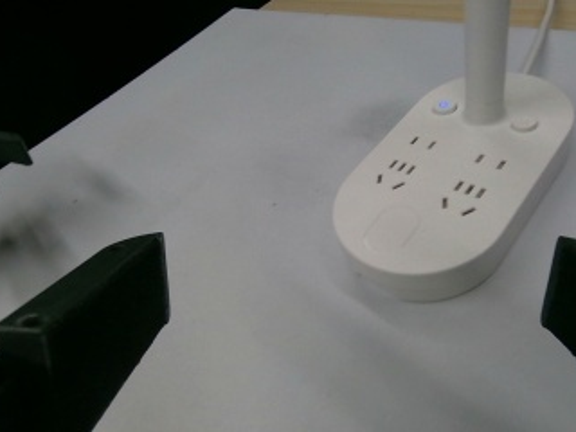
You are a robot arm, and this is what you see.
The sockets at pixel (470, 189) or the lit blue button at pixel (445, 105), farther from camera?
The lit blue button sits farther back.

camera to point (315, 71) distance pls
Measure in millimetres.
407 mm from the camera.

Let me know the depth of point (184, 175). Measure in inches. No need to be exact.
I'd estimate 14 in.

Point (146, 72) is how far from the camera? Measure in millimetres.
Maybe 567 mm.

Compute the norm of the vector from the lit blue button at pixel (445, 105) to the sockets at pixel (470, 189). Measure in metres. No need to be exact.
Straight line: 0.08 m.

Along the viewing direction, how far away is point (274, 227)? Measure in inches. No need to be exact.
I'd estimate 11 in.

